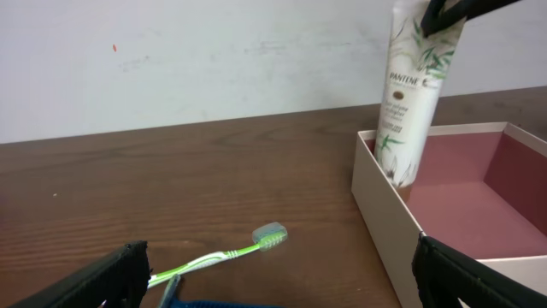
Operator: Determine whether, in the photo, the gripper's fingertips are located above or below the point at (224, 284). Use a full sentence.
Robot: The gripper's fingertips appear above the point at (224, 284) in the photo.
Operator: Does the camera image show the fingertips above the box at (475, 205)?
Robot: Nope.
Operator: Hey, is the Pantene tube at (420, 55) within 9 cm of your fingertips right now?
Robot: Nope
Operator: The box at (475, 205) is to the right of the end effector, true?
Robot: Yep
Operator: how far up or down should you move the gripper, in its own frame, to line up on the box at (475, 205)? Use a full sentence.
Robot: The gripper's vertical error to the box at (475, 205), expressed in its own frame, is 0.140 m down.
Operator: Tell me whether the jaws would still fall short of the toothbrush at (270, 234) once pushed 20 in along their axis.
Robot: Nope
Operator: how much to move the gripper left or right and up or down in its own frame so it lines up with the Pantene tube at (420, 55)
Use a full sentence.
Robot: Aligning the claw with the Pantene tube at (420, 55) in the end effector's frame takes 0.125 m to the right and 0.045 m up.
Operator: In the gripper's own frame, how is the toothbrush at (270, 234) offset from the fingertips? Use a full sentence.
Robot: Measured from the fingertips in the end effector's frame, the toothbrush at (270, 234) lies 0.006 m to the left, 0.147 m down and 0.171 m forward.
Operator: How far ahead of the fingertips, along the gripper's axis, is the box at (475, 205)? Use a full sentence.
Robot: Counting only the direction the gripper points, the box at (475, 205) is ahead of the jaw tips by 0.216 m.
